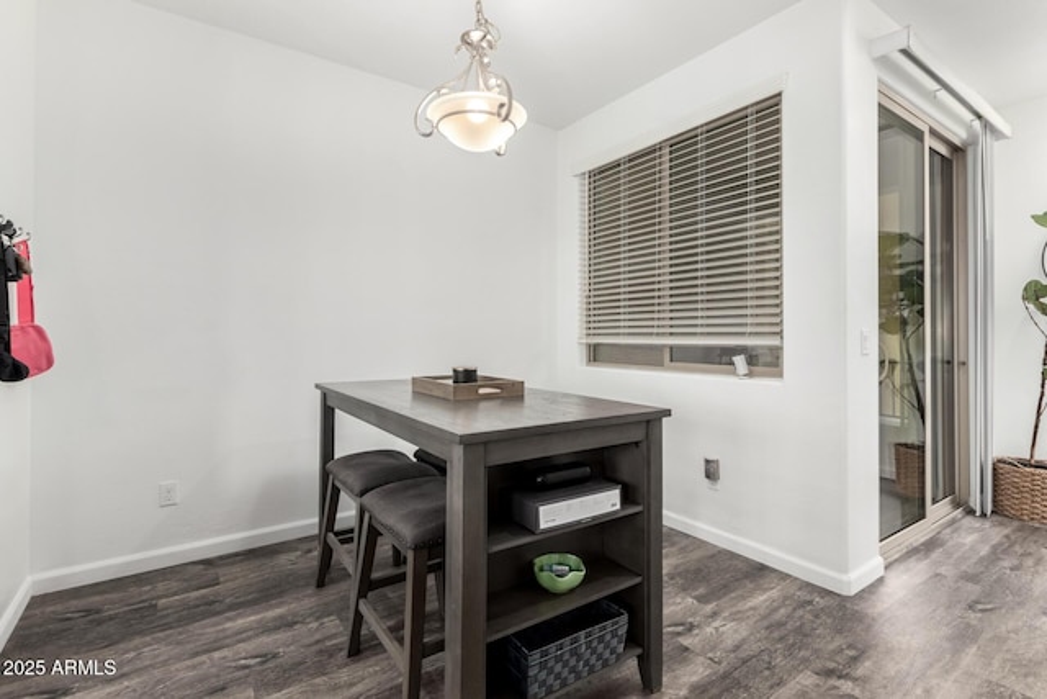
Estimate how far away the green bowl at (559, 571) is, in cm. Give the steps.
Opposite edges: (532, 572), (586, 572)
Real size ≈ 16.3 cm
Size in the image = 586 − 532 = 54 px
Focal length ≈ 510 px
Depth = focal length × real size / size in the image = 510 × 16.3 / 54 = 153.9 cm
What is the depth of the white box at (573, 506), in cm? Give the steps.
Opposite edges: (511, 515), (622, 498)
Real size ≈ 31.9 cm
Size in the image = √((622 − 511)² + (515 − 498)²) = 112 px
Depth = focal length × real size / size in the image = 510 × 31.9 / 112 = 145.3 cm
